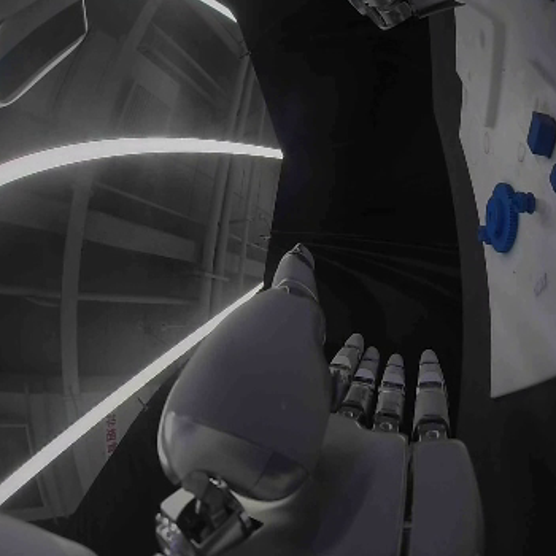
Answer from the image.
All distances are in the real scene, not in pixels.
Please determine how far apart the point at (135, 231) and the point at (183, 253) are. Spell it out. Fifty-two centimetres
Can you tell me which is farther away, the point at (185, 251) or the point at (480, 405)? The point at (185, 251)
Which of the point at (148, 247) and the point at (183, 253) is the camera farther from? The point at (183, 253)
Let me know the depth of the point at (135, 231). Spell it out. One hundred seventy-two centimetres
Could you estimate how far the point at (193, 70) is from the camera? Spell it out. Two hundred eleven centimetres
Guess how far the point at (407, 256) is from the lens. Spell it out. Ninety-five centimetres
